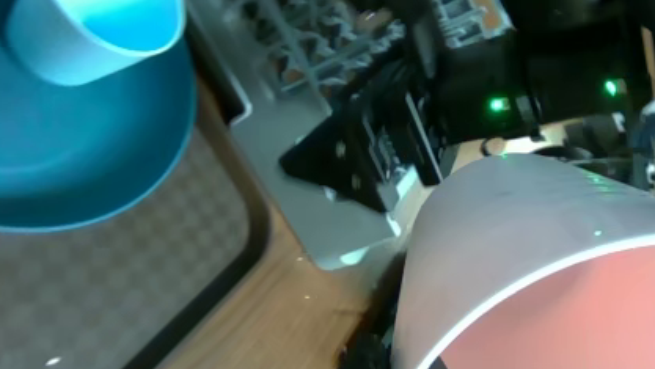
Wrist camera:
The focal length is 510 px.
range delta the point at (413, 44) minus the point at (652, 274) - 0.153 m
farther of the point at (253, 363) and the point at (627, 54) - the point at (253, 363)
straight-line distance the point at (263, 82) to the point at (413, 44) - 0.163 m
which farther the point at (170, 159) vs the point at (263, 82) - the point at (263, 82)
